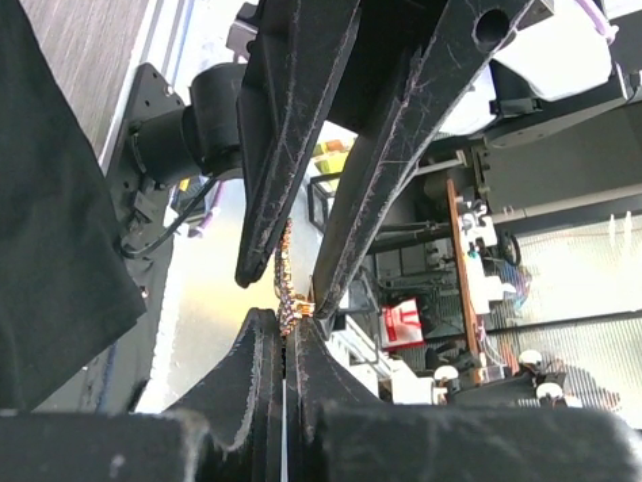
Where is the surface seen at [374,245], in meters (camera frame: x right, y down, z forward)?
(0.328, 0.030, 3.325)

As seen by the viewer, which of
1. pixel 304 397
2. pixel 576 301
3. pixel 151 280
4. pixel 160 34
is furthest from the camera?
pixel 576 301

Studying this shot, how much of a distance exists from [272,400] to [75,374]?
33.9cm

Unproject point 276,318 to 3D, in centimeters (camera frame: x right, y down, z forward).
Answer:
(-1.1, 1.9, 12.8)

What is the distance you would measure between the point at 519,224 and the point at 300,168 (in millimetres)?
4286

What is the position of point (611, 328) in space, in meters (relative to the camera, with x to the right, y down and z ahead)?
(2.110, 0.637, 3.943)

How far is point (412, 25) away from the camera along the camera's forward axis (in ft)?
0.51

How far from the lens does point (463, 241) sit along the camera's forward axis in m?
2.85

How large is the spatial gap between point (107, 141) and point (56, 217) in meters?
0.11

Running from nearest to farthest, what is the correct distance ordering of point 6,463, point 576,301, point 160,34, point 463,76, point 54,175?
1. point 6,463
2. point 463,76
3. point 54,175
4. point 160,34
5. point 576,301

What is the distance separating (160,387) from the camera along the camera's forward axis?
0.45 metres

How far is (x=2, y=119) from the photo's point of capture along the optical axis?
1.161 ft

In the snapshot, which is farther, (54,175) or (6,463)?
(54,175)

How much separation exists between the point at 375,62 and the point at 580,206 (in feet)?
14.20

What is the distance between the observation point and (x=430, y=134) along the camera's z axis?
0.437ft

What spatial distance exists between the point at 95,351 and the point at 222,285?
8.38 inches

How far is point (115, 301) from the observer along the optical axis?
40.7cm

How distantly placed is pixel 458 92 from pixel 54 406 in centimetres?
33.9

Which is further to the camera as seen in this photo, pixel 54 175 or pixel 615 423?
pixel 54 175

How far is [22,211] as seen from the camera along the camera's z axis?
13.86 inches

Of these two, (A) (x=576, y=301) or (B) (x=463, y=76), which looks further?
(A) (x=576, y=301)

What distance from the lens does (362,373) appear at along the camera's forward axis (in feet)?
3.13

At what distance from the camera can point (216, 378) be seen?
0.09 m
